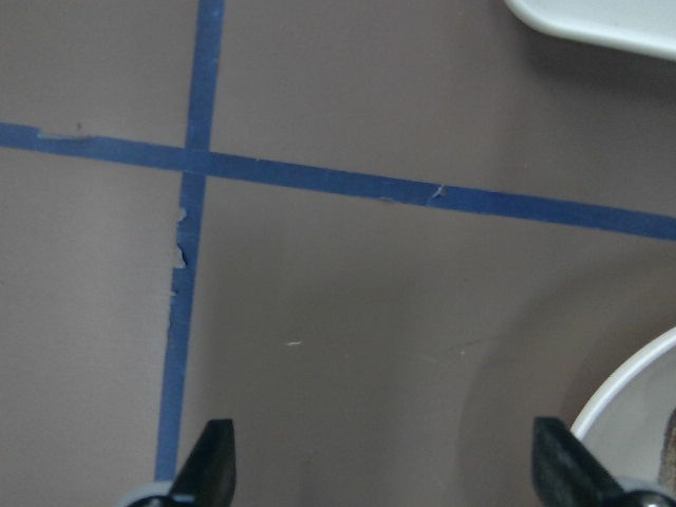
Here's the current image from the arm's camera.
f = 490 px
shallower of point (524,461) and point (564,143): point (564,143)
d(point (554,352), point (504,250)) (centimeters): 5.2
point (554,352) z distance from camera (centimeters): 21.6
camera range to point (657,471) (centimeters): 22.2
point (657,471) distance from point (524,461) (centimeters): 5.9
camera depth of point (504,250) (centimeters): 20.6
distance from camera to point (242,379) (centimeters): 21.9
